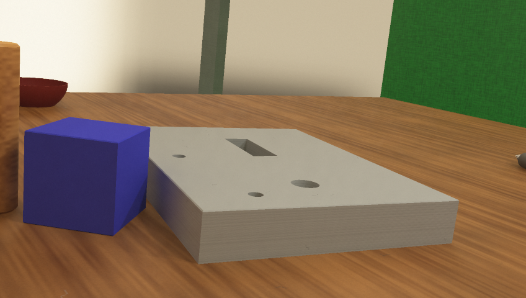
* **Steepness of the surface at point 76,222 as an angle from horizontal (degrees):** 90
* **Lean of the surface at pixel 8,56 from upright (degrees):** 0
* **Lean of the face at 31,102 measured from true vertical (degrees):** 40
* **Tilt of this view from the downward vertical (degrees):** 78
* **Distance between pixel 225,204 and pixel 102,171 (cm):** 6
